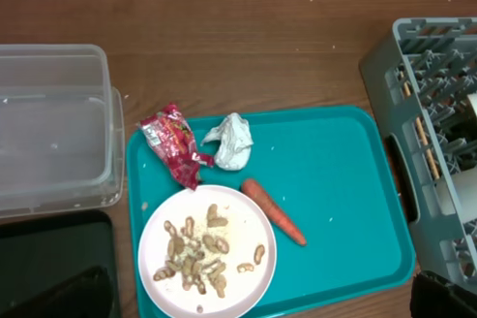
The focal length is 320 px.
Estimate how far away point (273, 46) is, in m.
0.58
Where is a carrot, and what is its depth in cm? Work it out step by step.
Location: (253, 189)
Opposite edges: (244, 181), (306, 243)
Size in pixels = √((306 - 244)² + (243 - 181)²) = 88 px
True size ≈ 12.9 cm
Depth = focal length × true size / size in pixels = 320 × 12.9 / 88 = 46.9 cm
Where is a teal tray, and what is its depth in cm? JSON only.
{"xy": [318, 165], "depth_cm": 52.0}
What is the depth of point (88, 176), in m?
0.45
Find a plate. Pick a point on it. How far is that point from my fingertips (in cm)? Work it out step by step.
Where the fingertips would meet: pixel (260, 282), depth ≈ 9.5 cm
Plate: pixel (248, 232), depth ≈ 45.8 cm
Ahead = object depth - fingertip depth = 45.8 - 9.5 = 36.3 cm
Right of the fingertips ≈ -2.2 cm
Down from the fingertips ≈ 5.4 cm
Distance = √(ahead² + right² + down²) = √(36.3² + (-2.2)² + 5.4²) = 36.8 cm
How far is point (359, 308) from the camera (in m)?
0.47
